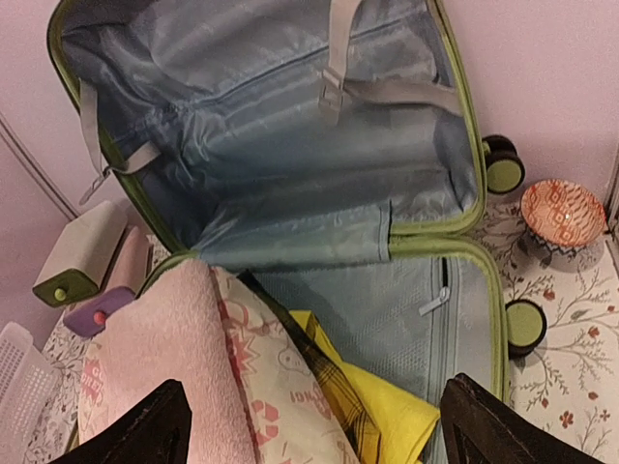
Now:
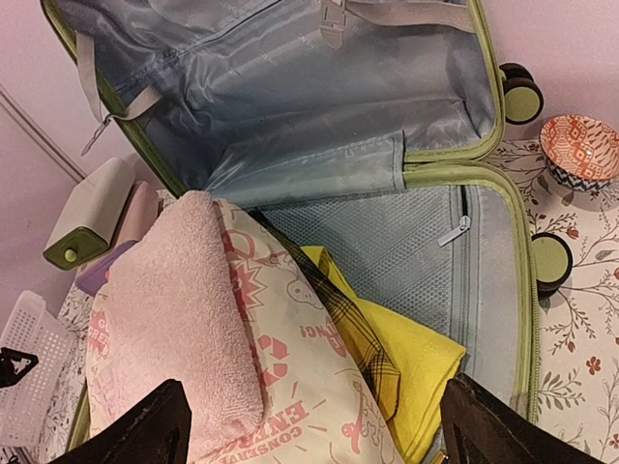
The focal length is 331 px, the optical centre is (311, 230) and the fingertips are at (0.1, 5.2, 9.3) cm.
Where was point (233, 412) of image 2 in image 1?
out of view
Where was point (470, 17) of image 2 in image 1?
[458, 102]
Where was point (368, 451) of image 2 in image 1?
out of view
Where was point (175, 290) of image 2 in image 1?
[174, 354]
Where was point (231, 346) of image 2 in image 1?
[228, 410]
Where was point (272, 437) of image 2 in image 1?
out of view
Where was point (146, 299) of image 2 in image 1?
[144, 358]
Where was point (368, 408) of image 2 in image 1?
out of view
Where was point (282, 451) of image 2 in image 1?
out of view
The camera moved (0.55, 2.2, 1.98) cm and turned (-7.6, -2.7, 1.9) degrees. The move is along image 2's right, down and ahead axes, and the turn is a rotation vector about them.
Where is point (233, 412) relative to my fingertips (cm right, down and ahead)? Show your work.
Same point in image 1: out of view, so can't triangulate
Depth ≈ 15.3 cm
Right of the camera ≈ -4.1 cm
Down from the camera ≈ 9.6 cm
From the fingertips = (right, down, depth) - fingertips = (-4.1, 9.6, 15.3) - (0.1, 5.2, 9.3) = (-4.2, 4.4, 6.0) cm
Between the fingers? no
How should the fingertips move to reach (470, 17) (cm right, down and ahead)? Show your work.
Same point in image 1: (458, 102)
Lens distortion: too large to triangulate
Depth ≈ 19.4 cm
Right of the camera ≈ 12.0 cm
Down from the camera ≈ -16.1 cm
From the fingertips = (right, down, depth) - fingertips = (12.0, -16.1, 19.4) - (0.1, 5.2, 9.3) = (11.9, -21.3, 10.1) cm
Between the fingers? no
